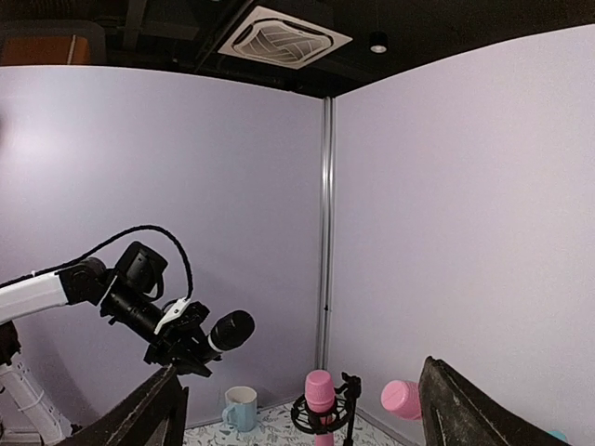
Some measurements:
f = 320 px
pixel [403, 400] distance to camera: 28.2 cm.
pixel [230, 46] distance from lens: 257.1 cm.
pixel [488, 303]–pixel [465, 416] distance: 58.3 cm.
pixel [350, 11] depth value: 246.9 cm.
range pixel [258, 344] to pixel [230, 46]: 264.2 cm.
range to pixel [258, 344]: 87.7 cm.
